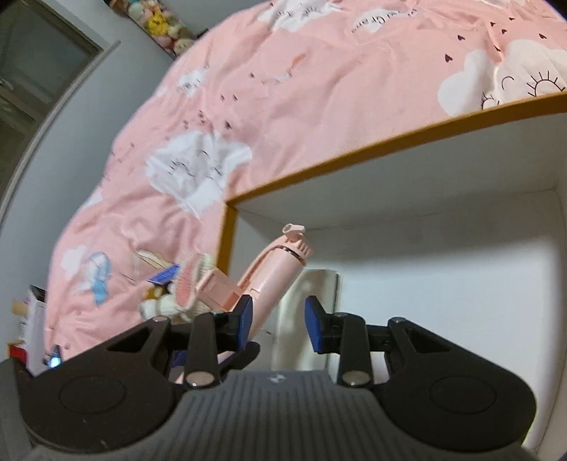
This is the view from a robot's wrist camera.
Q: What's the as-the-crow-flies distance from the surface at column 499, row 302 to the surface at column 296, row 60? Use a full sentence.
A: Measured point to point, the surface at column 499, row 302 and the surface at column 296, row 60 are 510 millimetres apart.
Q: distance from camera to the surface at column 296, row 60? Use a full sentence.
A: In this image, the depth of the surface at column 296, row 60 is roughly 435 millimetres.
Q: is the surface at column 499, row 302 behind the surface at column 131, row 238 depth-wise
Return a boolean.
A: False
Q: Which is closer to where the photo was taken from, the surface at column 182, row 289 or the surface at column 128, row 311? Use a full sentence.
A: Of the surface at column 182, row 289 and the surface at column 128, row 311, nearest the camera position is the surface at column 182, row 289.
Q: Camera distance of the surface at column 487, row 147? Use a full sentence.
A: Along the camera's viewing axis, the surface at column 487, row 147 is 114 millimetres out.
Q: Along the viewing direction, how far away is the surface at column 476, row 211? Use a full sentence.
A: The depth of the surface at column 476, row 211 is 185 millimetres.
